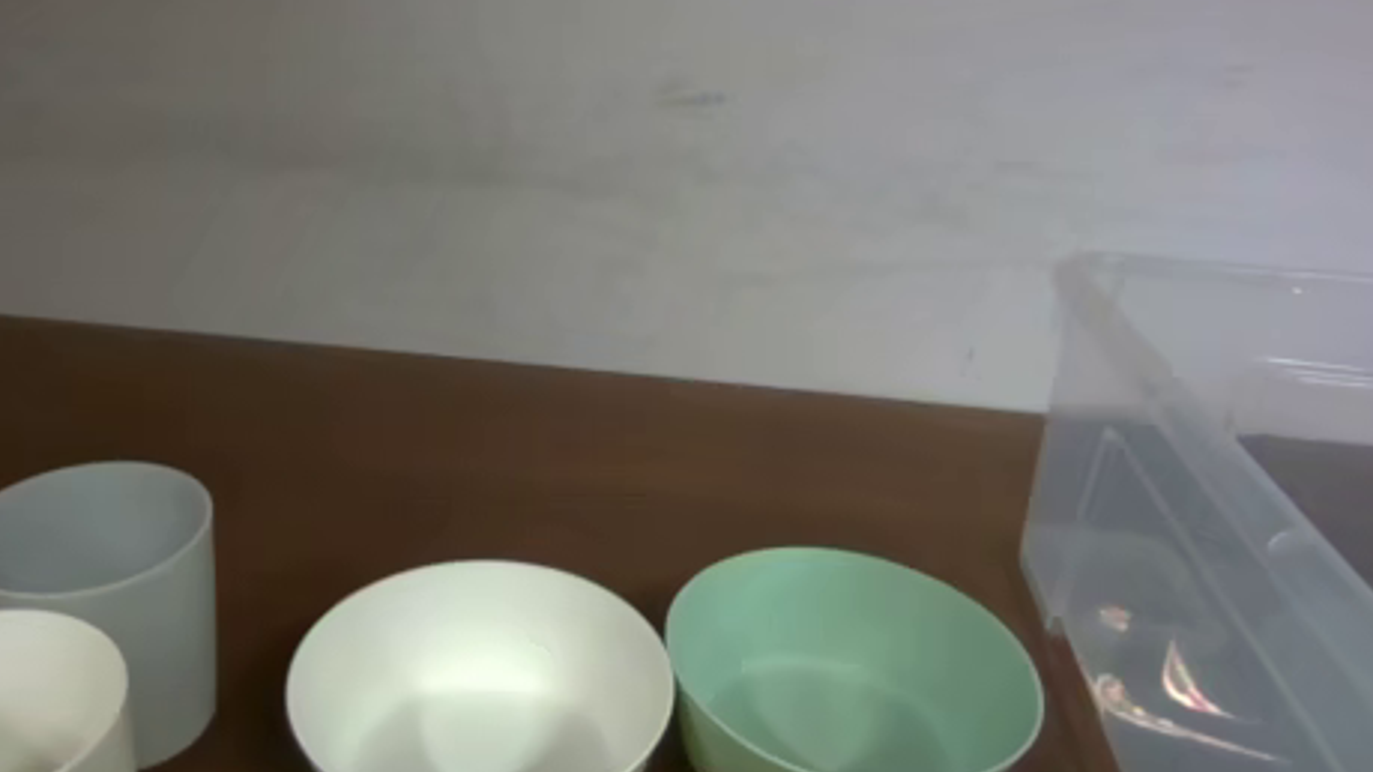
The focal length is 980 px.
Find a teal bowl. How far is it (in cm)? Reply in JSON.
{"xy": [859, 689], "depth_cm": 36.6}
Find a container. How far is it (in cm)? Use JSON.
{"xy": [480, 692], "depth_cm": 35.4}
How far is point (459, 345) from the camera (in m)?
0.64
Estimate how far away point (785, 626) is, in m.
0.38
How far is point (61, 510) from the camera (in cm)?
32.4
